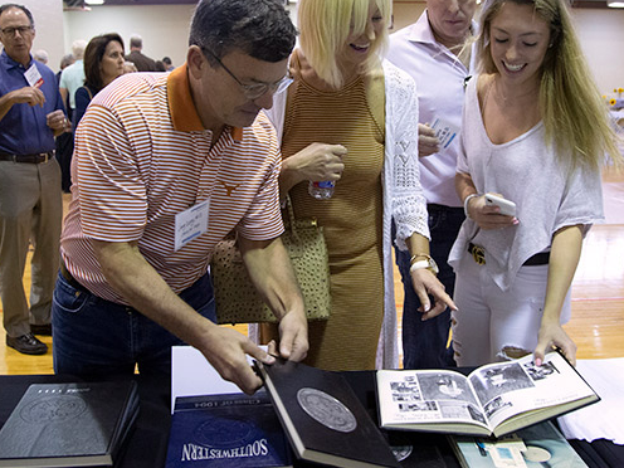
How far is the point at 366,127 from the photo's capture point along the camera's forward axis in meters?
1.63

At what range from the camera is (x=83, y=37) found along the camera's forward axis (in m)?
16.8

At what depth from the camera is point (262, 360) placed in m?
1.14

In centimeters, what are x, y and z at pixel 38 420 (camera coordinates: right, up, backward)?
(-45, -31, -108)

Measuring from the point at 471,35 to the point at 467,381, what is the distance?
1.41 m

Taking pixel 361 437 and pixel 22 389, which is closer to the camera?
pixel 361 437

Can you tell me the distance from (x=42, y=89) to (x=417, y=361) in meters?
2.77

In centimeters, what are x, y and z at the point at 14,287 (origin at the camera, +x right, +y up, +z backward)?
(-155, -28, -338)

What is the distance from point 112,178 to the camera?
1152 millimetres

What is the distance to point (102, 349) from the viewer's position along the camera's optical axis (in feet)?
4.72

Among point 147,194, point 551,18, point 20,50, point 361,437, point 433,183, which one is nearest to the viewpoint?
point 361,437

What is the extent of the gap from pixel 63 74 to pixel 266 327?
19.1 feet

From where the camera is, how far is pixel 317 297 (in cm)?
156

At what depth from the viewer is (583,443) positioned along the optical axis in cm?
117

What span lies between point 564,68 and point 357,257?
2.23 ft

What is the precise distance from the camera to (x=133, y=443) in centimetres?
115

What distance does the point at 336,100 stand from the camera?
161cm

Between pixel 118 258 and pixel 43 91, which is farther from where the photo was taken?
pixel 43 91

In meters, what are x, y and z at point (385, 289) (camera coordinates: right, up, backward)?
(0.21, -0.16, -1.79)

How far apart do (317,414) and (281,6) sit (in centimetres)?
69

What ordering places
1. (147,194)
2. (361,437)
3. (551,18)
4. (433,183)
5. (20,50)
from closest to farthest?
(361,437)
(147,194)
(551,18)
(433,183)
(20,50)

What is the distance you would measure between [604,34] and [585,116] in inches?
749

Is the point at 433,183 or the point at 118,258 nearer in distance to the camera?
the point at 118,258
